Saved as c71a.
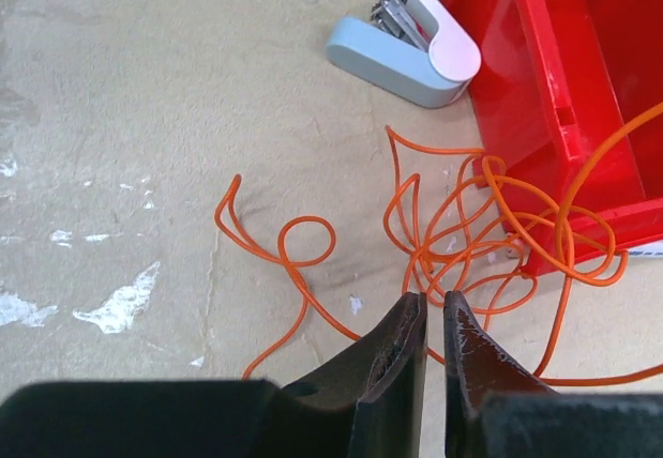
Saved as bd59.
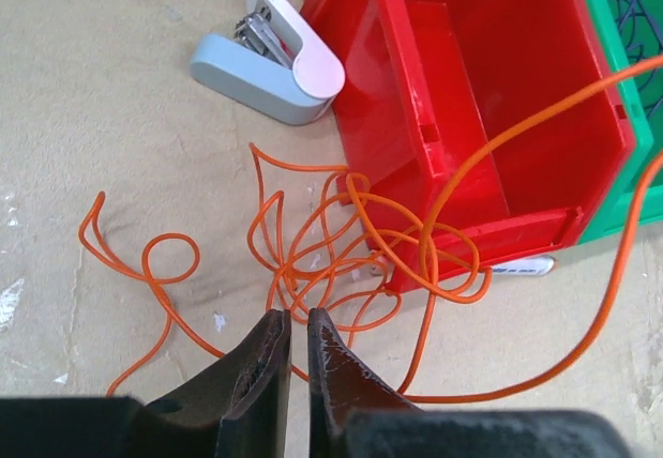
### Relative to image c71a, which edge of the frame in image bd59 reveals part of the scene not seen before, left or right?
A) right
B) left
A

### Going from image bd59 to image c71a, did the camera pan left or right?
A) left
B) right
A

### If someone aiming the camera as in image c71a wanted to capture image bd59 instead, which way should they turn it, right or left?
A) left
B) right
B

